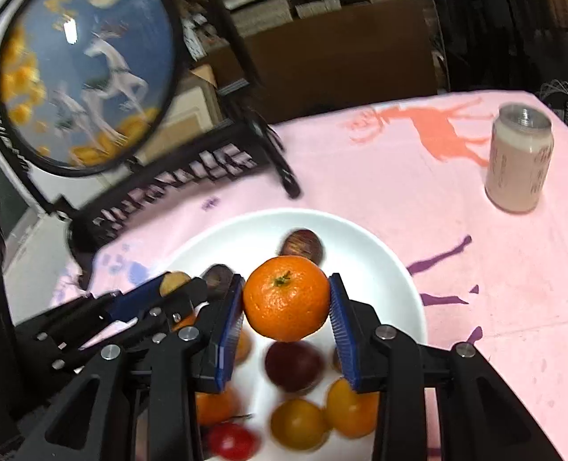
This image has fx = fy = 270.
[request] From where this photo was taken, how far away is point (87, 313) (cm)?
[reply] 13.1 cm.
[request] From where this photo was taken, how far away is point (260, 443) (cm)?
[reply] 15.0 cm.
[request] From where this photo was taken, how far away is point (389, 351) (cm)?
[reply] 7.1 cm.
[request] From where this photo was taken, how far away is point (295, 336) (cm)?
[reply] 10.7 cm.
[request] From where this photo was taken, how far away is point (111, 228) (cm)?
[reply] 39.2 cm.
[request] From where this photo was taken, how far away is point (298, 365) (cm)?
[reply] 15.5 cm.
